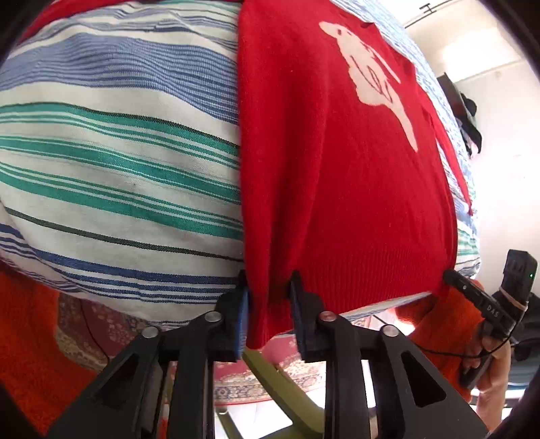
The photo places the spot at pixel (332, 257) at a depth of 121 mm.
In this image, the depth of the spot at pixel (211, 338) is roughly 67 mm.
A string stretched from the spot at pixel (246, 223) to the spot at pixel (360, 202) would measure 79 mm.
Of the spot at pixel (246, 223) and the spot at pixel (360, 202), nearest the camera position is the spot at pixel (246, 223).
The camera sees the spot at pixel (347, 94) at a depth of 137 mm.
